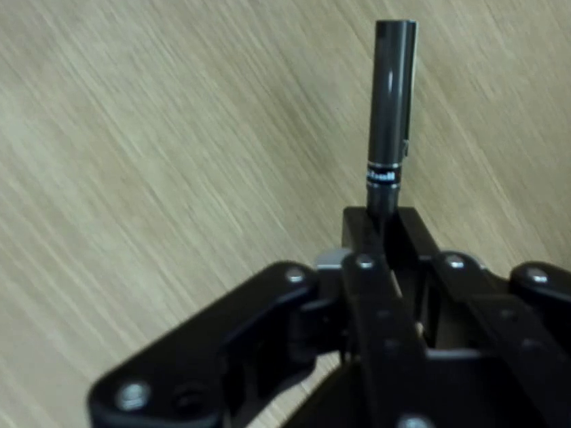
Looking at the picture, what's the actual width of the pen at pixel (391, 95)?
1.2 cm.
What's your best estimate of how long the pen at pixel (391, 95) is?
[A] 6.3 cm
[B] 18.3 cm
[C] 3.7 cm
[D] 10.7 cm
A
